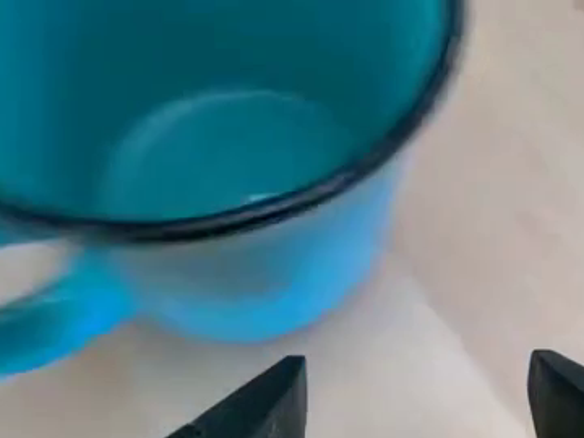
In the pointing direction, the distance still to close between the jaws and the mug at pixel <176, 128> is 9.6 cm.
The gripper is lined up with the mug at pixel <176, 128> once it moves 7.8 cm to the left and 4.4 cm up.
